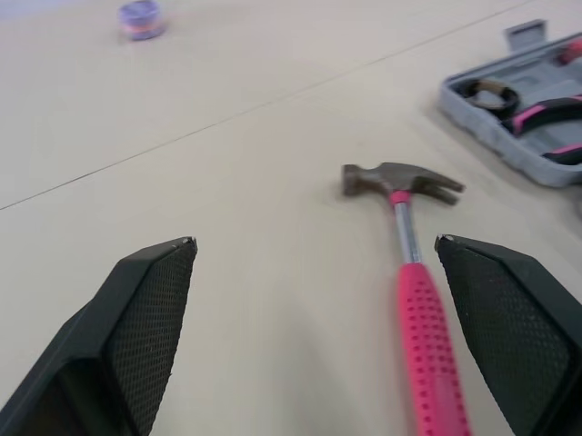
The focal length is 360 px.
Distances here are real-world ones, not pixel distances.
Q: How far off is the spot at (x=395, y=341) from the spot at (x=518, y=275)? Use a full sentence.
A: In the real scene, the spot at (x=518, y=275) and the spot at (x=395, y=341) are separated by 114 mm, point to point.
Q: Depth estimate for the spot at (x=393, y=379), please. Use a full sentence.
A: Relative to the camera, the spot at (x=393, y=379) sits at a depth of 160 mm.
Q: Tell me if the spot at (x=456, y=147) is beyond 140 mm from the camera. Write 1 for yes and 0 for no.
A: 1
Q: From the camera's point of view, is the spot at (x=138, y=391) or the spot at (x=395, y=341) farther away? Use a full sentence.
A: Out of the spot at (x=395, y=341) and the spot at (x=138, y=391), the one further from the camera is the spot at (x=395, y=341).
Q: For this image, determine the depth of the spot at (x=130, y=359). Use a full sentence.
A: Looking through the camera, the spot at (x=130, y=359) is about 63 mm away.
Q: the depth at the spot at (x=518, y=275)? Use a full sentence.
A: In this image, the depth of the spot at (x=518, y=275) is roughly 69 mm.
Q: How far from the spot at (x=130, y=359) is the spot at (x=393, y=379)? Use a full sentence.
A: The spot at (x=393, y=379) and the spot at (x=130, y=359) sit about 131 mm from each other.
